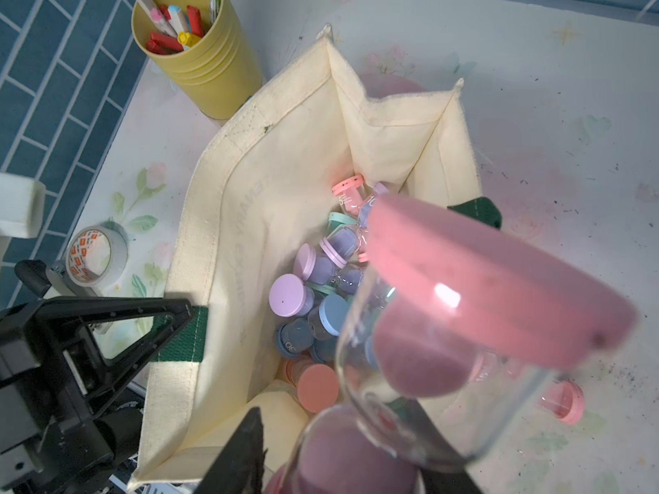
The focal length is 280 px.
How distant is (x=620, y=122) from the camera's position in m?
0.385

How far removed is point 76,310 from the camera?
0.153 m

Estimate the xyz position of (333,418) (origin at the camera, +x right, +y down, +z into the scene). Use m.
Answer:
(0.001, 0.042, 0.071)

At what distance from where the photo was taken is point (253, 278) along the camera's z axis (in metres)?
0.269

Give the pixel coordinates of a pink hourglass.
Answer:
[482, 274]

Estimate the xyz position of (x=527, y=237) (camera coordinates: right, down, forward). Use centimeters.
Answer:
(26.3, -1.1, 37.5)

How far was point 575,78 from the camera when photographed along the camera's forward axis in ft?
1.325

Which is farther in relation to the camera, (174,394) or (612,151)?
(612,151)

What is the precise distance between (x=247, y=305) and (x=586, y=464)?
42.5 cm

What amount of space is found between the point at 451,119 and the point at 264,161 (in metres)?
0.148

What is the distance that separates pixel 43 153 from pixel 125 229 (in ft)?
0.558

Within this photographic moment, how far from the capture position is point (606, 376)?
13.23 inches

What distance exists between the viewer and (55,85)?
443mm

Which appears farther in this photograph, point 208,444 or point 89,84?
point 89,84

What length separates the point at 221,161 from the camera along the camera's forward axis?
0.214m

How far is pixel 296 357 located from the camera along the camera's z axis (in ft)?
1.070

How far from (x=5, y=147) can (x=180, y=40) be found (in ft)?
1.094

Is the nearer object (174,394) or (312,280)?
(174,394)
